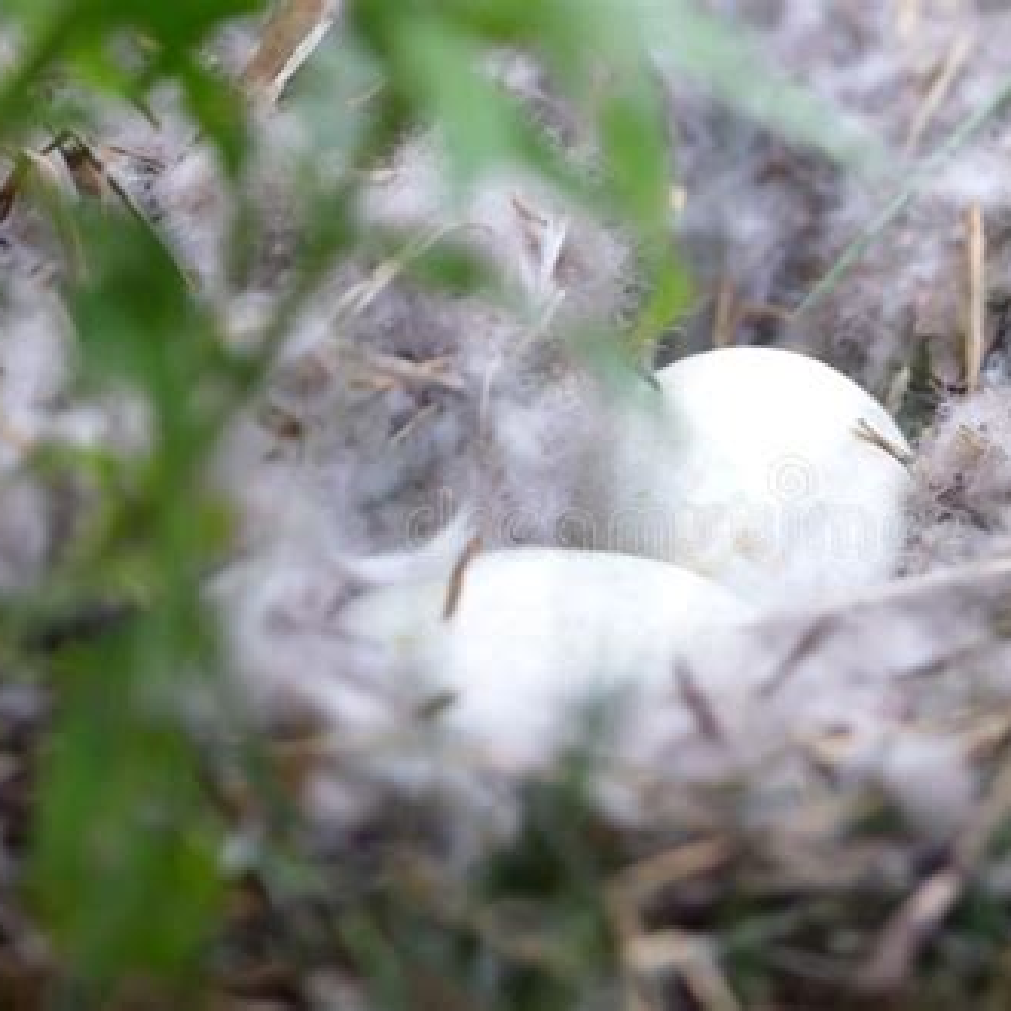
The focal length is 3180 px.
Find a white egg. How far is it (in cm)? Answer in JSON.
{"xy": [542, 639], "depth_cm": 63.5}
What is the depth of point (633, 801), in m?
0.571
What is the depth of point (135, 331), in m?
0.557
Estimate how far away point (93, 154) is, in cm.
77.6
